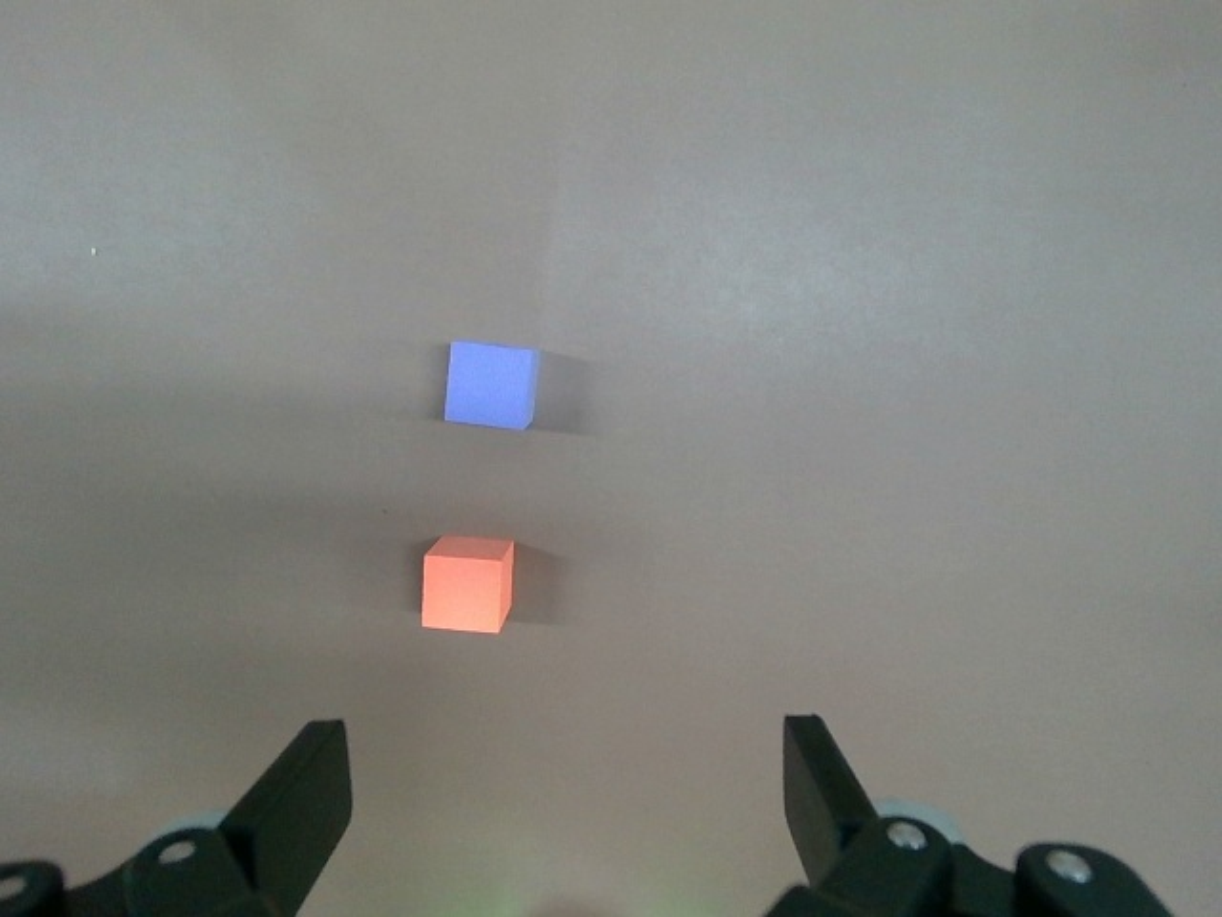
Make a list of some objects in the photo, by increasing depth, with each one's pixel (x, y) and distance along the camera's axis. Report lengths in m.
blue cube: [487, 384], 0.544 m
orange cube: [466, 579], 0.576 m

